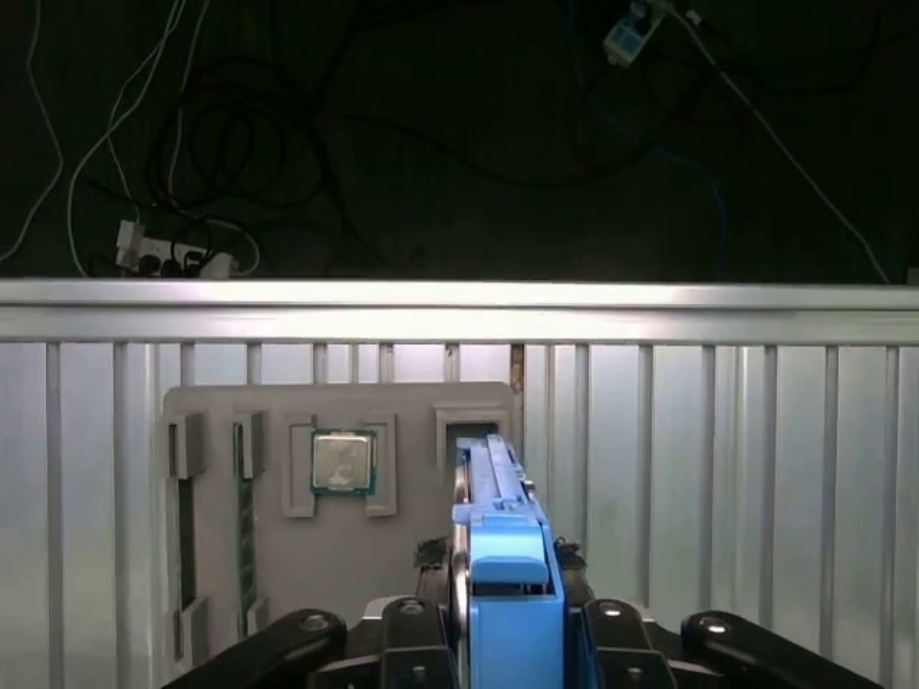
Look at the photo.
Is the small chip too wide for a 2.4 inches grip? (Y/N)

N

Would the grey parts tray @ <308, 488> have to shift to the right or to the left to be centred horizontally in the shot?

right

